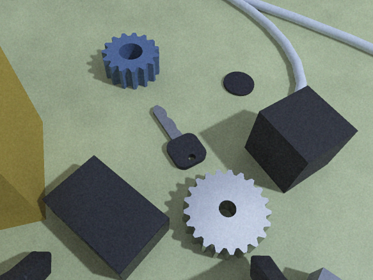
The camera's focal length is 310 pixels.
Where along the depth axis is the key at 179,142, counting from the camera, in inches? 6.6 in
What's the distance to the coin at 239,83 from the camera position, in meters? 0.197 m
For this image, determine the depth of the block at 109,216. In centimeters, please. 13.0 cm
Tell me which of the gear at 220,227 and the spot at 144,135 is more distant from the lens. The spot at 144,135
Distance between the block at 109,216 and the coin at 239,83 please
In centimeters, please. 11.5 cm
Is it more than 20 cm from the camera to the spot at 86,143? No
